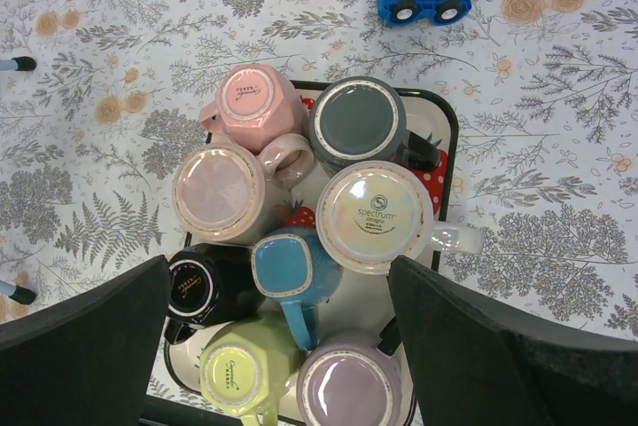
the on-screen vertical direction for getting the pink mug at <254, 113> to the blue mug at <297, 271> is down
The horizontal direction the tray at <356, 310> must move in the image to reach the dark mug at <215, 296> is left.
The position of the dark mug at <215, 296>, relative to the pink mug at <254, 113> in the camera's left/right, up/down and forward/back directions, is 3.1cm to the left, 15.3cm down and 1.1cm back.
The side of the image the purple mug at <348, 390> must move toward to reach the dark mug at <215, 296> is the left.
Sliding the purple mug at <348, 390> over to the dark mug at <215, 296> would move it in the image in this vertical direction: up.
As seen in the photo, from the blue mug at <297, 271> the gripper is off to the left.
